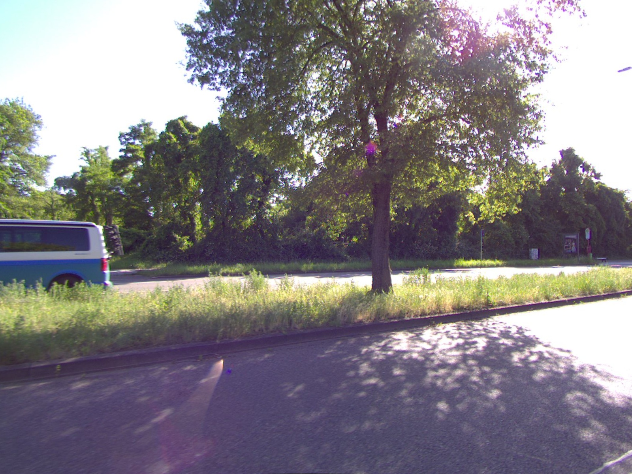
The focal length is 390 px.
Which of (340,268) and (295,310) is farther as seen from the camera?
(340,268)

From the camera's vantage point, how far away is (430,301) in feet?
25.8

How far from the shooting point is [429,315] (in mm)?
7269

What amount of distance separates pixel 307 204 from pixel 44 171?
41.1 meters

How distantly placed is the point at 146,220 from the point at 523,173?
35651 millimetres

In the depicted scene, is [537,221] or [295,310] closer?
[295,310]

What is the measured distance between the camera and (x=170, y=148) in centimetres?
2680

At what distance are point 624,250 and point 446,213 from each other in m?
32.7

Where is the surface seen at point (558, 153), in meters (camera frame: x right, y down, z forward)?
(32.59, -10.73, 52.75)

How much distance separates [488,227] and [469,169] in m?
42.2

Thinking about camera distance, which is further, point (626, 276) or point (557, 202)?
point (557, 202)

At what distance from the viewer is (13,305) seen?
22.6 feet

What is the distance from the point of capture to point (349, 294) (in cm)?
795

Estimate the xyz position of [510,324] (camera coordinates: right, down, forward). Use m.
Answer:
(3.57, 1.53, 7.16)

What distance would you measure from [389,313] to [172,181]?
77.6ft

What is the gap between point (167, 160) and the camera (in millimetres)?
27122

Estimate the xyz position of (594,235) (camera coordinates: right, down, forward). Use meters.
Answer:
(35.99, -0.20, 50.73)

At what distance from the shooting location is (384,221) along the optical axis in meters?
8.56

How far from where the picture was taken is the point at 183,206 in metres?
28.8

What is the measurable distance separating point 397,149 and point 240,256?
2273 centimetres

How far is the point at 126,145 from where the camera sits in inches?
1290

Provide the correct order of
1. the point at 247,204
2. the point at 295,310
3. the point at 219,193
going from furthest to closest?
the point at 247,204 → the point at 219,193 → the point at 295,310

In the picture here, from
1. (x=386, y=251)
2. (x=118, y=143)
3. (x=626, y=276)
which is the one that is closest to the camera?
(x=386, y=251)
